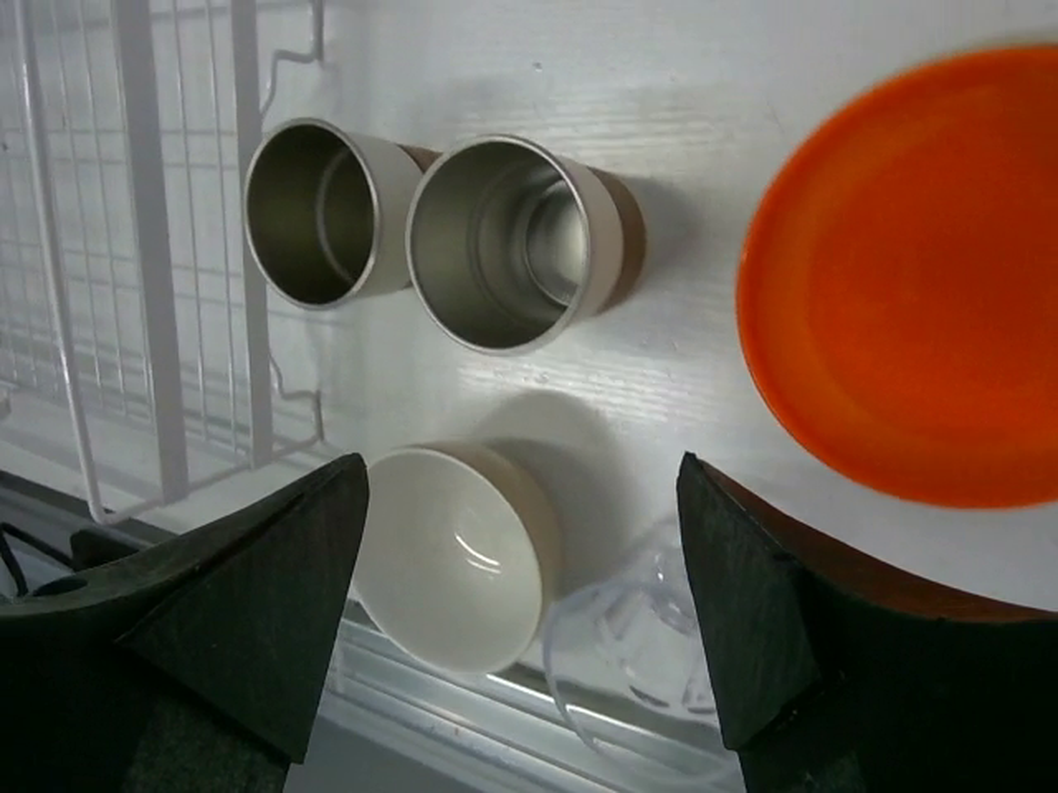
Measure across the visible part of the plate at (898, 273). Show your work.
True size ~ 14.6 cm
Opposite edges: (897, 78), (897, 494)
Apparent size = 494 - 78 = 416 px
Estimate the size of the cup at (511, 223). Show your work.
True size ~ 7.6 cm
Opposite edges: (464, 144), (571, 323)
Apparent size = sqrt((571 - 464)**2 + (323 - 144)**2) = 209 px
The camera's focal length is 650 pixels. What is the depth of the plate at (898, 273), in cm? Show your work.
Depth = focal length * true size / apparent size = 650 * 14.6 / 416 = 22.8 cm
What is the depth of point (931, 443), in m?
0.242
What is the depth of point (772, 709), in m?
0.086
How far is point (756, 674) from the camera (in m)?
0.093
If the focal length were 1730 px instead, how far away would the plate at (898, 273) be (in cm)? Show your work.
Depth = focal length * true size / apparent size = 1730 * 14.6 / 416 = 60.7 cm
